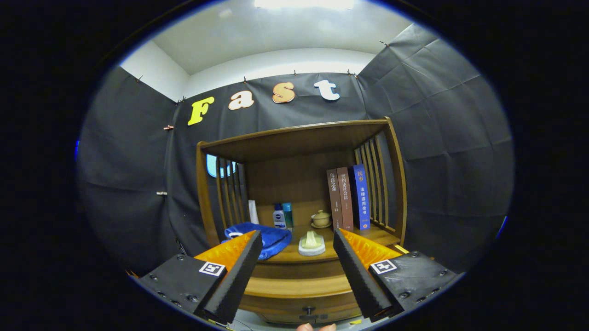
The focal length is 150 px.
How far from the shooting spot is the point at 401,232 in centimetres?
30.4

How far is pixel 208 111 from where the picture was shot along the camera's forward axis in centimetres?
116.2

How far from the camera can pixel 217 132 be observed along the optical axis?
44.06 inches

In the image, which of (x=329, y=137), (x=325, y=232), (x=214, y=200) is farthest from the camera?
(x=214, y=200)

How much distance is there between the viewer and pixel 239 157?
0.579 meters

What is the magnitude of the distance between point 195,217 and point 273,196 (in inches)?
32.63

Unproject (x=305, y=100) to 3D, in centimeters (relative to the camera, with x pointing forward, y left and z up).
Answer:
(117.1, -6.9, 70.2)

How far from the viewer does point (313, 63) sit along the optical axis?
1283 millimetres

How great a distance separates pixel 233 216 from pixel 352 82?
5.332ft

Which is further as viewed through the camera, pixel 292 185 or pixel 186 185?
pixel 186 185

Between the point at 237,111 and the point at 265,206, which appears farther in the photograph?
the point at 237,111

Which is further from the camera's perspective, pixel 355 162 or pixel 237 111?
pixel 237 111

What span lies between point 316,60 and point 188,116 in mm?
1593

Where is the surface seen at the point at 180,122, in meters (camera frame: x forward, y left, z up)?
(1.128, 1.220, 0.580)

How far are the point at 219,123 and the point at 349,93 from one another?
122.6 cm

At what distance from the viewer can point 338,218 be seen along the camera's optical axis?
491mm

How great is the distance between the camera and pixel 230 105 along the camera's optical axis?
117.6cm

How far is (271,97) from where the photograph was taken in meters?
1.186

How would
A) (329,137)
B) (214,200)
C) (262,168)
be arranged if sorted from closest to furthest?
(329,137) < (262,168) < (214,200)

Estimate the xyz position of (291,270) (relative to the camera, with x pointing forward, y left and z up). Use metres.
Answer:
(0.320, 0.018, -0.303)

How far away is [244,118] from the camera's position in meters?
1.150

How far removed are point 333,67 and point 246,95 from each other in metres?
1.028

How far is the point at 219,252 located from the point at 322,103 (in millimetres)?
1335
